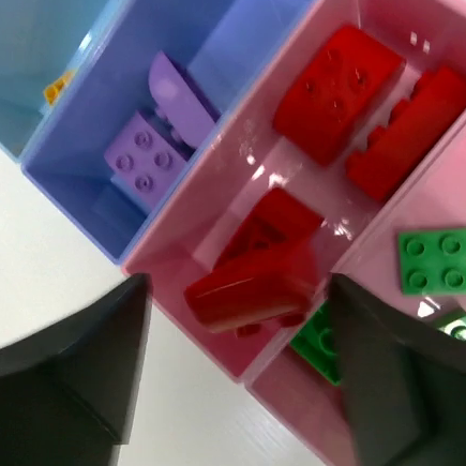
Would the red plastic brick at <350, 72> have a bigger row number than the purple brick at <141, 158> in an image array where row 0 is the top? No.
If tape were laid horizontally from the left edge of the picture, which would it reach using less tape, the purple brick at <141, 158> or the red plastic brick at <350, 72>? The purple brick.
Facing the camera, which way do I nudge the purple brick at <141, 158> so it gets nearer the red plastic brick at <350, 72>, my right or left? Left.
